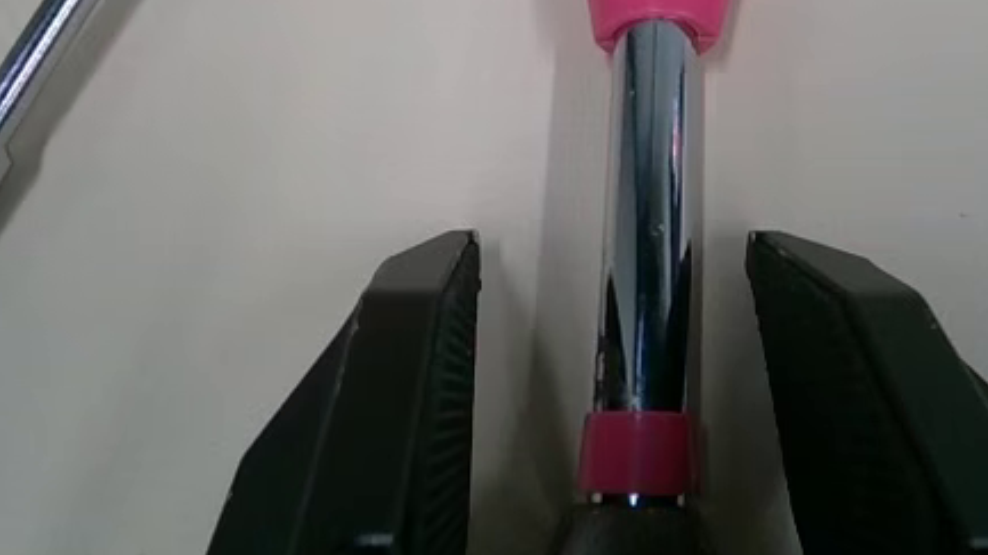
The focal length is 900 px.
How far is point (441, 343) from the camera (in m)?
0.07
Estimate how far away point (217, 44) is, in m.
0.12
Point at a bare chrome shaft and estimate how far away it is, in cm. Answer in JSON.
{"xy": [651, 279], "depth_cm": 8.8}
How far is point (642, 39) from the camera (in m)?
0.10
